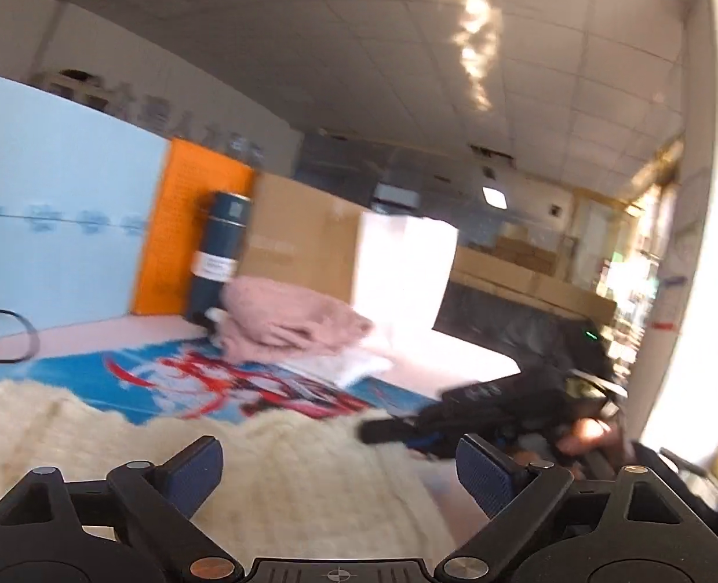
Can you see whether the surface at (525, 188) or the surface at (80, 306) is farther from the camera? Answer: surface at (525, 188)
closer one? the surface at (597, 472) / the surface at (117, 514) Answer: surface at (117, 514)
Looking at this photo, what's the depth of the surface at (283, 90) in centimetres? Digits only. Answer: 472.6
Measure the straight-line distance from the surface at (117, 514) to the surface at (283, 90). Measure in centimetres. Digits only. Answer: 532.5
